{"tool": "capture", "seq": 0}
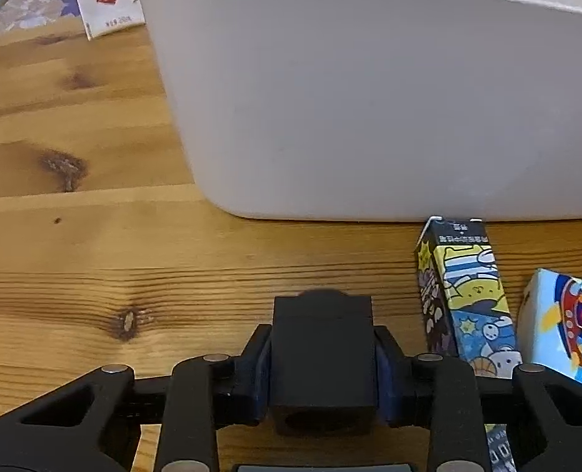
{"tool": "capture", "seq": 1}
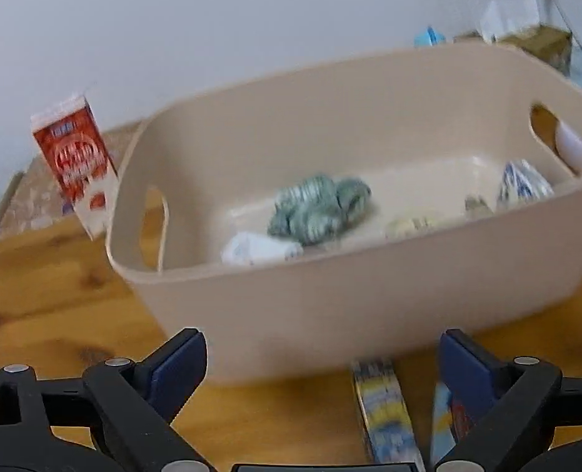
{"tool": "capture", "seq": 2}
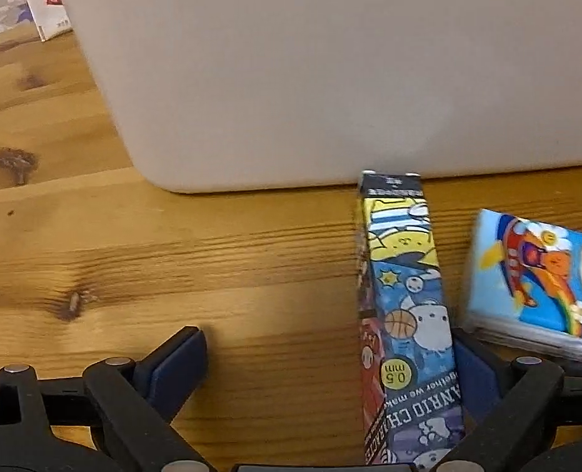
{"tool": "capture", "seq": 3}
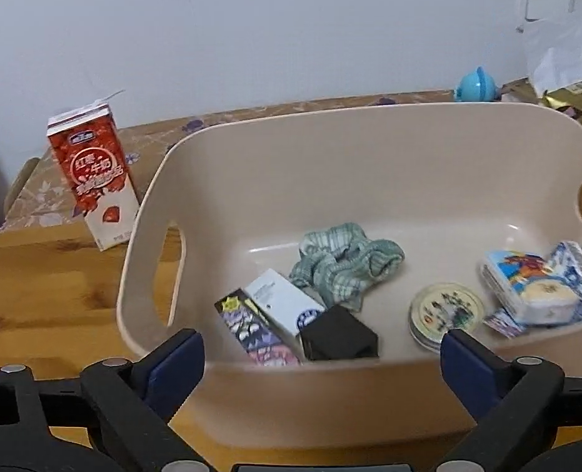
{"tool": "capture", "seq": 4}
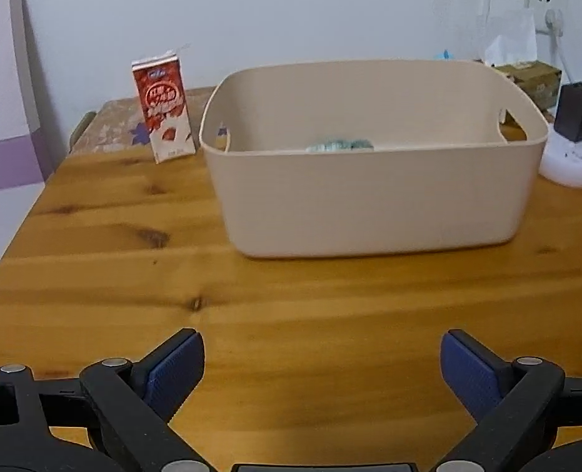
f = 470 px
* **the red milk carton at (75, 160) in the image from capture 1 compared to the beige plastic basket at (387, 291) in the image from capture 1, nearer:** the beige plastic basket
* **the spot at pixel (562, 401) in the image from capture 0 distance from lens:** 3.2 inches
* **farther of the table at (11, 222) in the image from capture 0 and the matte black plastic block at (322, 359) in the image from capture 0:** the table
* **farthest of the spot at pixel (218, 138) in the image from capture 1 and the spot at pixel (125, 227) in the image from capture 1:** the spot at pixel (218, 138) in the image from capture 1
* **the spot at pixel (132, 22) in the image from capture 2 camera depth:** 4.9 inches
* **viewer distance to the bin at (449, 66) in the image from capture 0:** 4.8 inches
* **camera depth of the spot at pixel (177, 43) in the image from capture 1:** 22.2 inches
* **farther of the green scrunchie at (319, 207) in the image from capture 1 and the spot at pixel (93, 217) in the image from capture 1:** the spot at pixel (93, 217) in the image from capture 1
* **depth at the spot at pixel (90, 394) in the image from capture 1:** 3.4 inches
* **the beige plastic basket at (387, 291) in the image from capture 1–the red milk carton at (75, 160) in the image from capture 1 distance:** 12.1 inches
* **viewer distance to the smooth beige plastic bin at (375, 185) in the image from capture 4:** 13.6 inches
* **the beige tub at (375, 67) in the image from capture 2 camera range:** 5.5 inches
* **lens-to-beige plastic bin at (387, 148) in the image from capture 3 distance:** 13.2 inches
